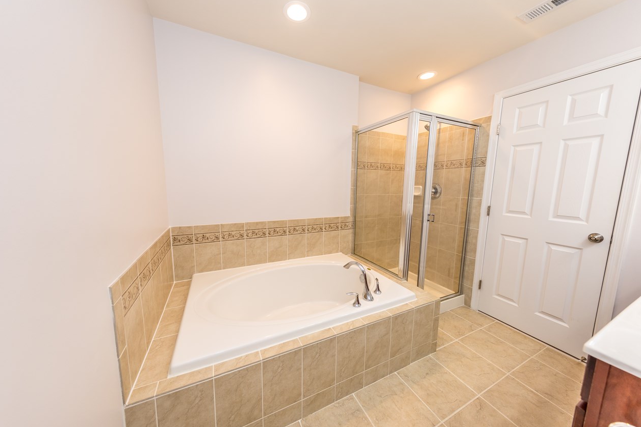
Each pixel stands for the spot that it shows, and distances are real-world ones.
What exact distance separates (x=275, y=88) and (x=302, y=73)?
301mm

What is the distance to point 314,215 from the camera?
2.16 metres

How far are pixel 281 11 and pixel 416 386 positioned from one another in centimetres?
249

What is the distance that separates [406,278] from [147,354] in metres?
1.72

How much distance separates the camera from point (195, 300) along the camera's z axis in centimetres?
143

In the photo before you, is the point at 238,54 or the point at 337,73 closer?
the point at 238,54

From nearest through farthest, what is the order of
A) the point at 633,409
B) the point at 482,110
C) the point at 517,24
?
the point at 633,409, the point at 517,24, the point at 482,110

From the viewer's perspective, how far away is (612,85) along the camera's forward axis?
132 centimetres

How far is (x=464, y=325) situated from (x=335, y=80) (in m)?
2.51

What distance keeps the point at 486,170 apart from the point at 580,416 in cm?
182

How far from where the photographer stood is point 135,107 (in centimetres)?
109

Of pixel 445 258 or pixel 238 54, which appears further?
pixel 445 258

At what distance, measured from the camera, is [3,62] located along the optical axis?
423mm

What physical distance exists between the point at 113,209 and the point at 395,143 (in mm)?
1935

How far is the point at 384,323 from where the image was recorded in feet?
4.27

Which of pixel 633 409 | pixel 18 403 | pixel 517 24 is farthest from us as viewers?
pixel 517 24

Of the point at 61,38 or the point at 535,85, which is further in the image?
the point at 535,85

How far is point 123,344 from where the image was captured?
2.74ft

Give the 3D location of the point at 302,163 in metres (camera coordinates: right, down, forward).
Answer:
(-0.17, -0.47, 2.03)

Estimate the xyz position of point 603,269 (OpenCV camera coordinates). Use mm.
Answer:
(1807, 362, 1382)

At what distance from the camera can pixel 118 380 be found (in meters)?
0.79

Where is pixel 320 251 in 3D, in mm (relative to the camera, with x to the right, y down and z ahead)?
(-1, 392, 2206)

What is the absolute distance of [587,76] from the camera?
54.9 inches
